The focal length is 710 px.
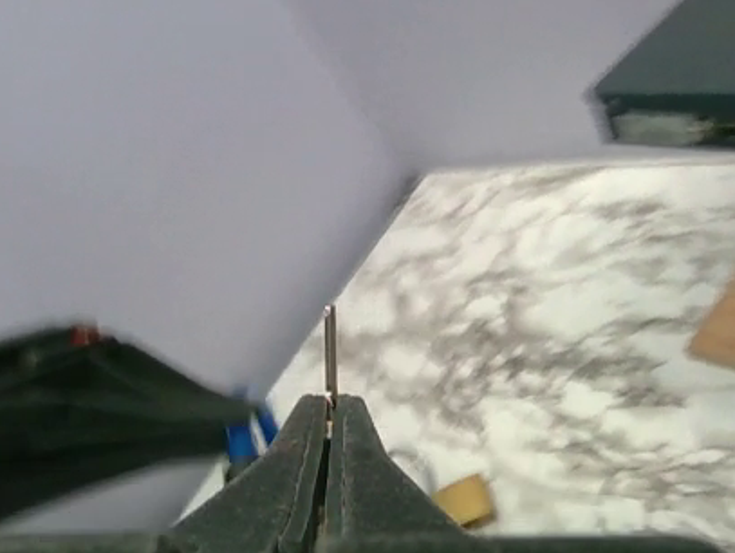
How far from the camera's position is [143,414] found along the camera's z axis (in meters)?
0.29

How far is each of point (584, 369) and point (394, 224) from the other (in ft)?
1.55

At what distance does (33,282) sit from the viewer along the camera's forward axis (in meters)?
0.83

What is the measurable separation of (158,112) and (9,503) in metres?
0.73

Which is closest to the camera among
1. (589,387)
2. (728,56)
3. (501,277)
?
(728,56)

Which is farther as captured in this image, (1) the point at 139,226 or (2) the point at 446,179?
(2) the point at 446,179

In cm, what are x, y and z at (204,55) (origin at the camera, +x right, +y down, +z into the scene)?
(-21.9, -29.7, 96.7)

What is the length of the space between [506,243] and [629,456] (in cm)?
37.6

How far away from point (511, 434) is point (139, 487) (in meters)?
0.52

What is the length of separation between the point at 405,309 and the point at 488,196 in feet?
0.72

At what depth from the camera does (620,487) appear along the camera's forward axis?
2.062 ft

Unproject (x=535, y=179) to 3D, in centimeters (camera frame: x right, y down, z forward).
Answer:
(23.8, -13.6, 101.6)

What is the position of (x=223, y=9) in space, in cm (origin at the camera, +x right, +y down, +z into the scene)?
(-19.7, -36.2, 98.1)

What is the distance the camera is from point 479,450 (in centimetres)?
74.3

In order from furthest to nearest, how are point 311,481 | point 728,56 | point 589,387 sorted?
point 589,387, point 728,56, point 311,481

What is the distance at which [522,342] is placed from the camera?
2.670 ft

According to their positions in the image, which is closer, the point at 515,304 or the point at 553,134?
the point at 515,304

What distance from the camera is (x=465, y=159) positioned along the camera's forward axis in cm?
112.9

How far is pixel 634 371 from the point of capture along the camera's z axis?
0.71 m

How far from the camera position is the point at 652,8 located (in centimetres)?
75.6

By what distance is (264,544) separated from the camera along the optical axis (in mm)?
71

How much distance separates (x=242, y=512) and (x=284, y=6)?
41.65 inches

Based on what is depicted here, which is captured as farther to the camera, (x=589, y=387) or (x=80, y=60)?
(x=80, y=60)
